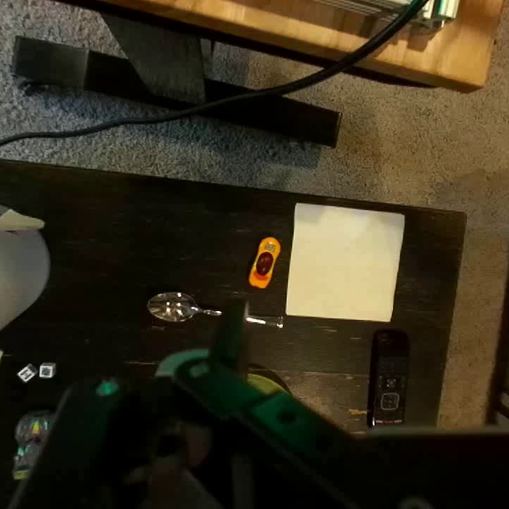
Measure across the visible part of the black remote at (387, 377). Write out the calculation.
Actual size ≈ 5.9 cm
Edge pixels: (369, 377), (408, 379)
Apparent size = √((408 − 369)² + (379 − 377)²) = 39 px
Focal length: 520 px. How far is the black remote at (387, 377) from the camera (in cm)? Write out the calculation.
Depth = focal length × actual size / apparent size = 520 × 5.9 / 39 = 78.7 cm
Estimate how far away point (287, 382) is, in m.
0.782
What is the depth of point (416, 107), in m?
1.189
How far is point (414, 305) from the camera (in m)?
0.800
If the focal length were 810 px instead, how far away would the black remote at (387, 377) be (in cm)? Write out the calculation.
Depth = focal length × actual size / apparent size = 810 × 5.9 / 39 = 122.5 cm
